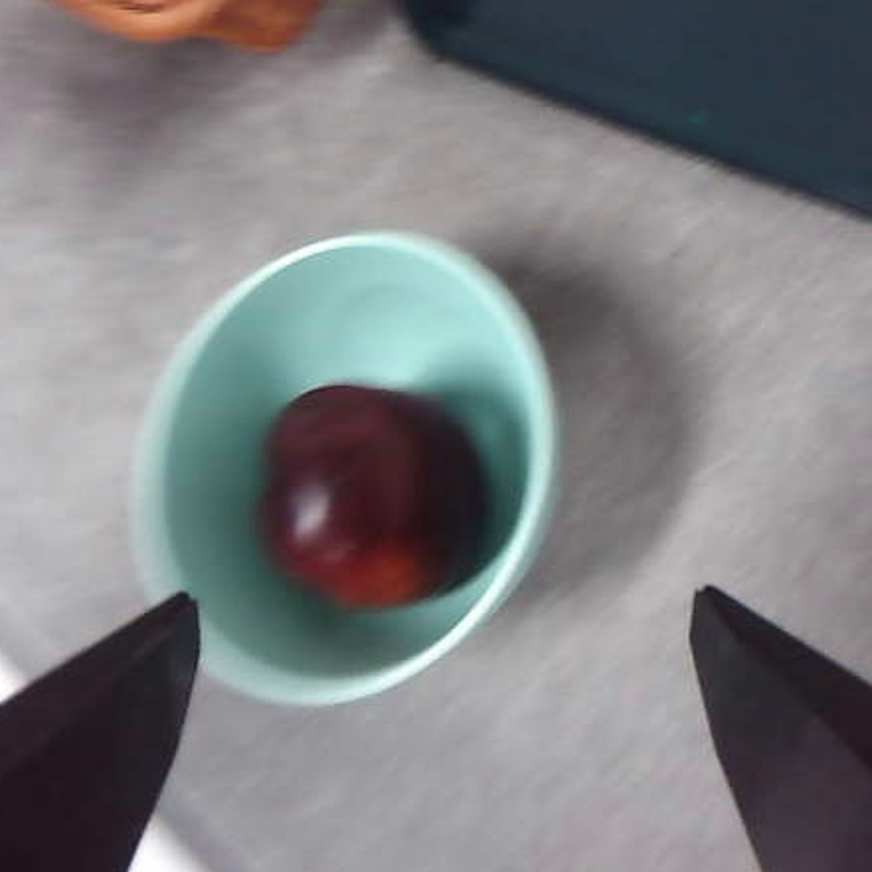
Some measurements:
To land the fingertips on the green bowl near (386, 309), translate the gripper one inch left, zero inches up and six inches forward.
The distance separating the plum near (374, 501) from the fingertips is four inches.
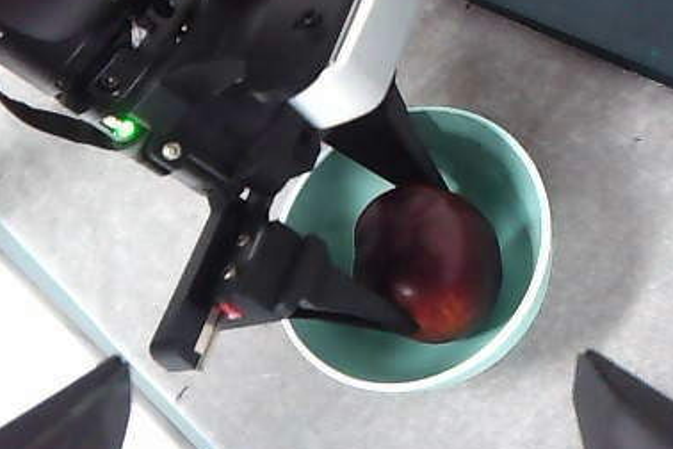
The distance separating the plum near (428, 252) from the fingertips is seven inches.
